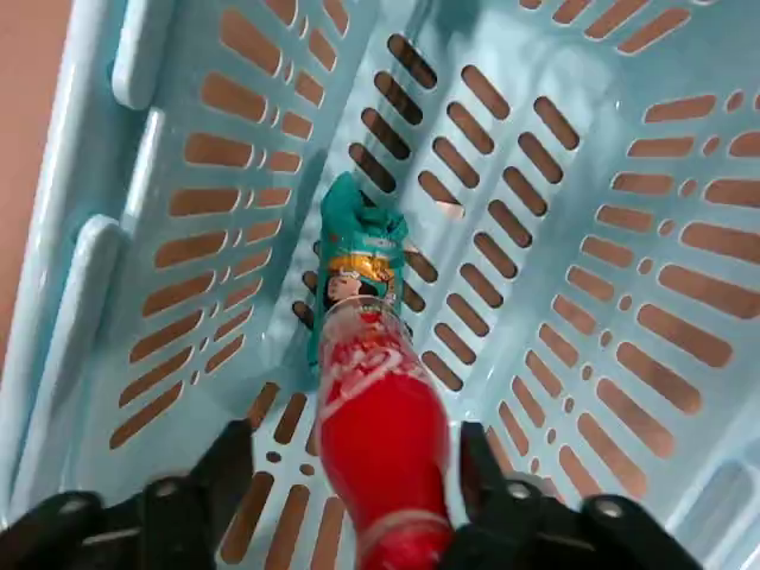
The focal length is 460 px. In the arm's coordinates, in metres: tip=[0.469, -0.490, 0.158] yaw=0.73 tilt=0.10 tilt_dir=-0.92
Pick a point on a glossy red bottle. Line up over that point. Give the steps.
Glossy red bottle: pixel (380, 451)
Where the gripper would land: (357, 440)
Error right in the picture ≈ 0.009 m
Error up in the picture ≈ 0.011 m (as if seen from straight overhead; perspective puts the point's pixel below the landing spot)
Picture right, in the arm's axes = (cos(yaw), sin(yaw)) = (cos(0.73), sin(0.73)) = (0.745, 0.667)
Picture up, in the arm's axes = (-sin(yaw), cos(yaw)) = (-0.667, 0.745)
Move = error right × picture right + error up × picture up = 0.009 × (0.745, 0.667) + 0.011 × (-0.667, 0.745) = (-0.001, 0.014) m
New position = tip + move = (0.469, -0.490) + (-0.001, 0.014) = (0.468, -0.476) m
Distance to move = √((-0.001)² + 0.014²) = 0.014 m
Lined up already (within 0.02 m)? 0.014 < 0.02, so yes
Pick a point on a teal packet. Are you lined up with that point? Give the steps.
Teal packet: pixel (358, 239)
Where the gripper would land: (357, 440)
Error right in the picture ≈ -0.006 m
Error up in the picture ≈ 0.056 m
Picture right, in the arm's axes = (cos(yaw), sin(yaw)) = (cos(0.73), sin(0.73)) = (0.745, 0.667)
Picture up, in the arm's axes = (-sin(yaw), cos(yaw)) = (-0.667, 0.745)
Move = error right × picture right + error up × picture up = -0.006 × (0.745, 0.667) + 0.056 × (-0.667, 0.745) = (-0.042, 0.038) m
New position = tip + move = (0.469, -0.490) + (-0.042, 0.038) = (0.427, -0.452) m
Distance to move = √((-0.042)² + 0.038²) = 0.057 m
Lined up (within 0.02 m)? 0.057 ≥ 0.02, so no
